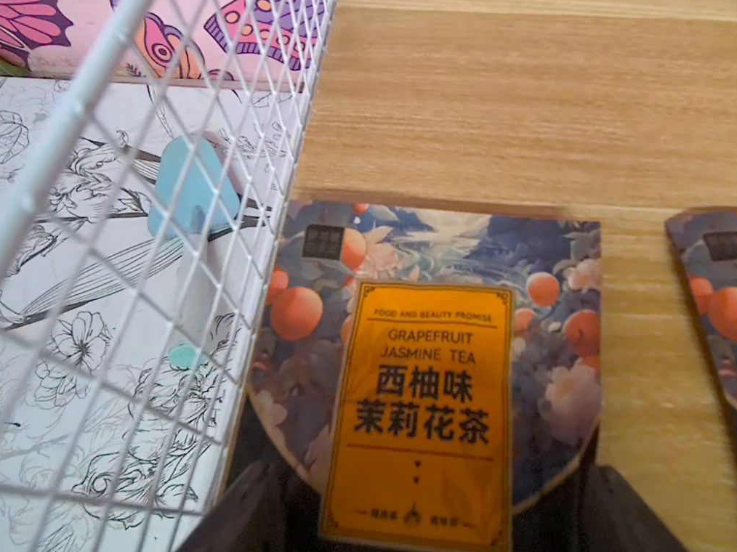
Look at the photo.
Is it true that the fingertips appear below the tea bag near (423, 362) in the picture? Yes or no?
yes
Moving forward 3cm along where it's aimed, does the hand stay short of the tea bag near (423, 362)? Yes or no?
no
